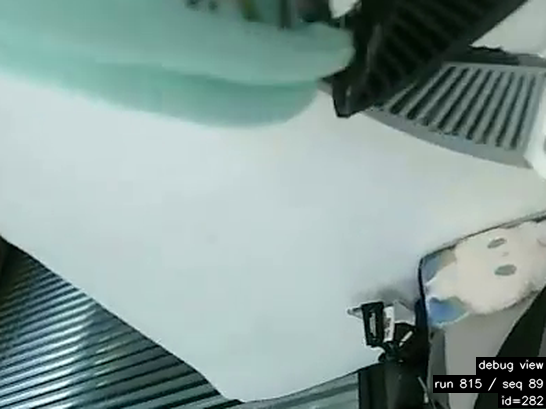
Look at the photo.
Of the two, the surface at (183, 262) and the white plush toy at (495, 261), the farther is the surface at (183, 262).
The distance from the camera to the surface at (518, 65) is 13.1cm.
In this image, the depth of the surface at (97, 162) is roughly 50.6cm.
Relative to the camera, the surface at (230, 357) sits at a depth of 70.4cm.
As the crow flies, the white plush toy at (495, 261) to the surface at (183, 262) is 28.0cm.
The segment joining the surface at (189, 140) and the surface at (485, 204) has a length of 25.4cm.
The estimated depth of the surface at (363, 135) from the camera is 47.6cm.
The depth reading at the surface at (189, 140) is 48.8cm.
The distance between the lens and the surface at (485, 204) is 52.4cm.
